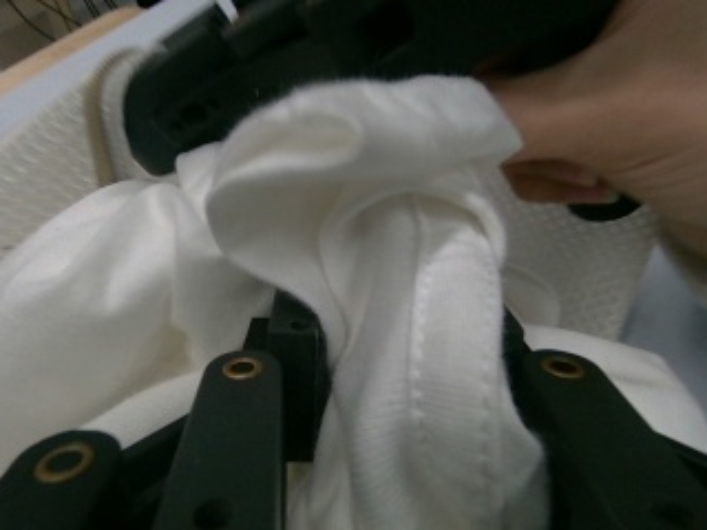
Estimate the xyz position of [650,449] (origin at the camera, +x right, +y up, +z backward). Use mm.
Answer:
(35, -22, -58)

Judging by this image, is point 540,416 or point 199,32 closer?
point 540,416

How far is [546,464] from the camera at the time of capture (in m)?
0.06

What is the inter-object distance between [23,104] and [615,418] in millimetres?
421

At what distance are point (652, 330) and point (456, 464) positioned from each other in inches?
6.18

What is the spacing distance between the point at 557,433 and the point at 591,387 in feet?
0.04

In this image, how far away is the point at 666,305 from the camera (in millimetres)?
192

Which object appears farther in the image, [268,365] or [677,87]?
[677,87]

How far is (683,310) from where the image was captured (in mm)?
190

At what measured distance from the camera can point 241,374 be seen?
7.3 centimetres

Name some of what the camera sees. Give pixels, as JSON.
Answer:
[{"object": "white cloth", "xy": [385, 199]}]

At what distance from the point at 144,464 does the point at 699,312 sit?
0.664 ft

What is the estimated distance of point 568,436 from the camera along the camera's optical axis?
0.06 m

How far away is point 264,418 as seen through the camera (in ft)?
0.20

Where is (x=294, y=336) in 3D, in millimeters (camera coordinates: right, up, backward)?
(-10, -12, -78)

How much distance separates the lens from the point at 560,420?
6.2 cm

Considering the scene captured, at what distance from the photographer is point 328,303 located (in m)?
0.08

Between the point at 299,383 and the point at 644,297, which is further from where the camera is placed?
the point at 644,297
